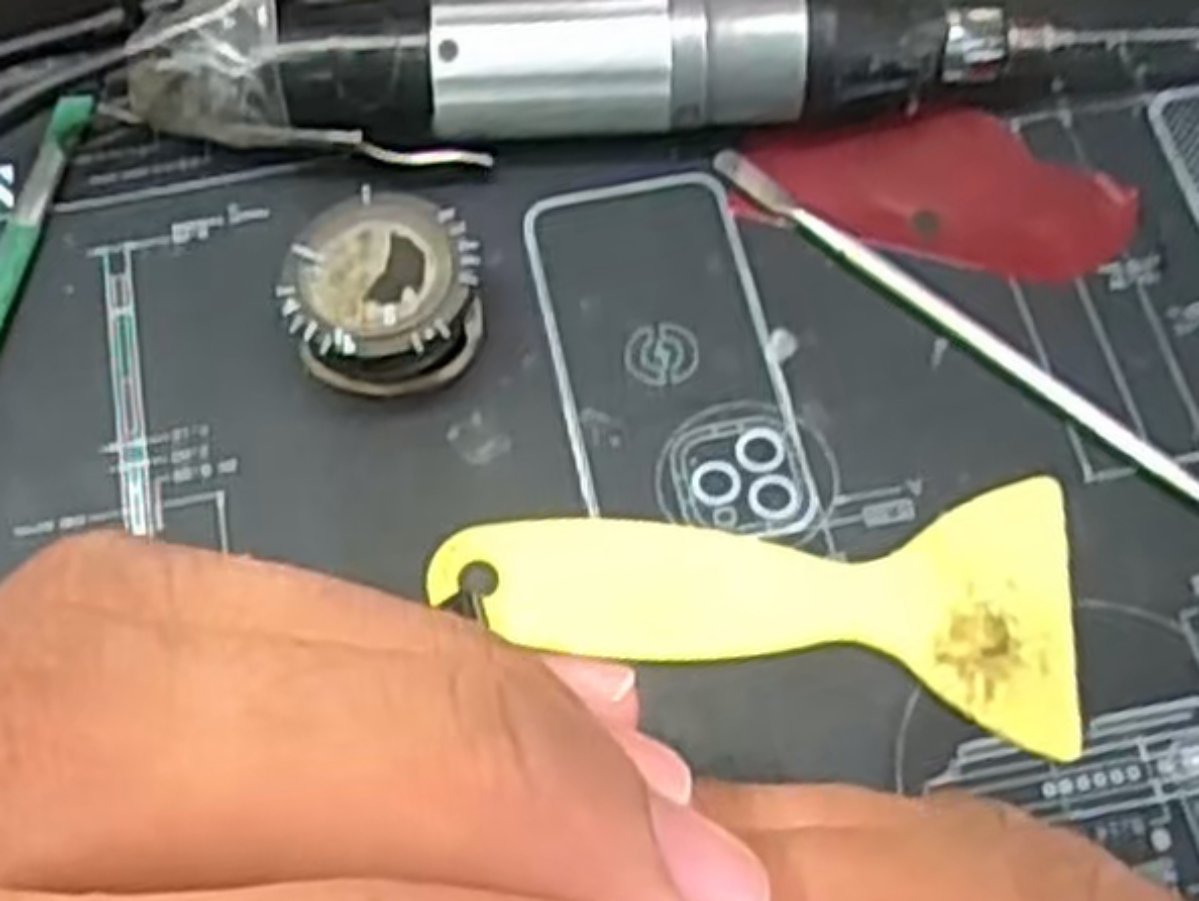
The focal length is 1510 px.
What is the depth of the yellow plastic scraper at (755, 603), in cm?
29.6
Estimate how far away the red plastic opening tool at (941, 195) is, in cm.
33.5
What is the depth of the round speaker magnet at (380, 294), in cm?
31.7
